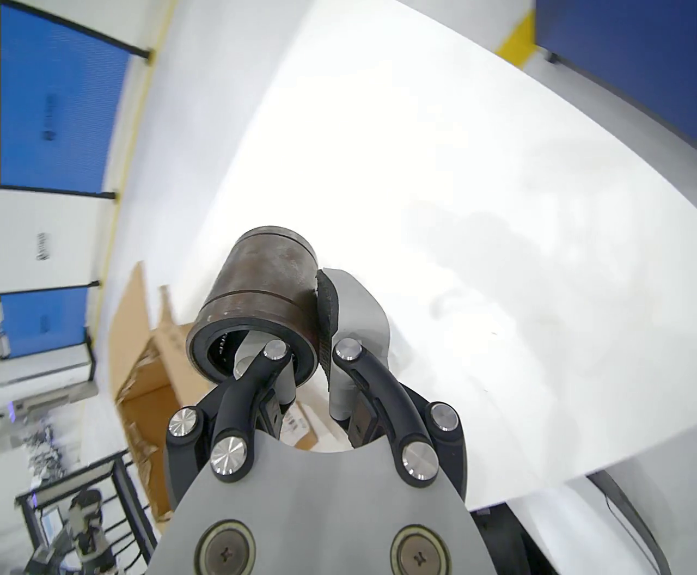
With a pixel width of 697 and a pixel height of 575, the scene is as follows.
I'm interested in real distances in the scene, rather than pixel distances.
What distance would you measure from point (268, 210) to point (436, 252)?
0.895 ft

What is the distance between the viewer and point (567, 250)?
204mm

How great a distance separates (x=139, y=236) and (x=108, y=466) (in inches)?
76.00

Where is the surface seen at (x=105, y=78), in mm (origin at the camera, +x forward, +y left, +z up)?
(1988, 1771, 1665)

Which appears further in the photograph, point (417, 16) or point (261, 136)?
point (261, 136)

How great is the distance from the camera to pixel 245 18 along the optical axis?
4.349ft

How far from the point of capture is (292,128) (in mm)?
372

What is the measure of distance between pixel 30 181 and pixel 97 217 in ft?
2.068

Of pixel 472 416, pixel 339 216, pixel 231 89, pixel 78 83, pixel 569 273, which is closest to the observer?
pixel 569 273

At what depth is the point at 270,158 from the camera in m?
0.405

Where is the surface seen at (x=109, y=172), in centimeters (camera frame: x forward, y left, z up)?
(253.7, 213.7, 109.9)

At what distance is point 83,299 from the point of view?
332.4 centimetres

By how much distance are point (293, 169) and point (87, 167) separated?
10.172 feet

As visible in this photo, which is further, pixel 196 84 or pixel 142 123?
pixel 142 123

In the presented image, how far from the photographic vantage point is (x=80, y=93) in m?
1.961

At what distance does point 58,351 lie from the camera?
11.691 feet

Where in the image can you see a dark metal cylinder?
(261, 288)

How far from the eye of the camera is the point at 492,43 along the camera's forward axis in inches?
27.51
